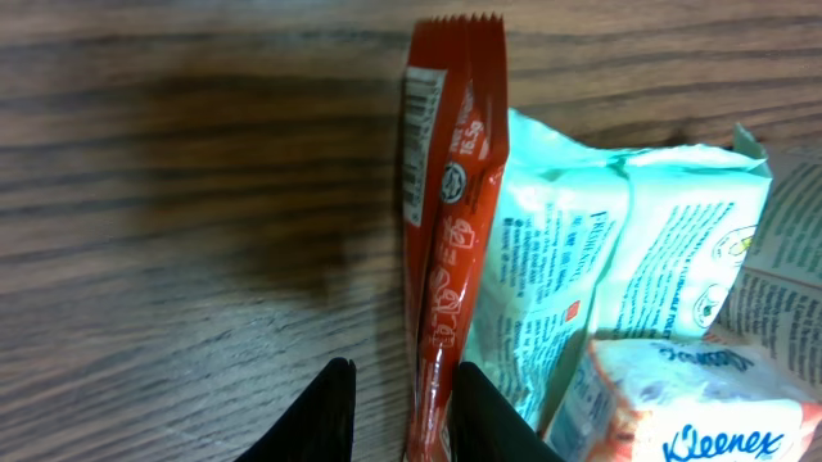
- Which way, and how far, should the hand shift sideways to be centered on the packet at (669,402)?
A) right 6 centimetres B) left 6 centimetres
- A)
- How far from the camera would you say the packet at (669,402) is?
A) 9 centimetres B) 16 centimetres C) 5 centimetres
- A)
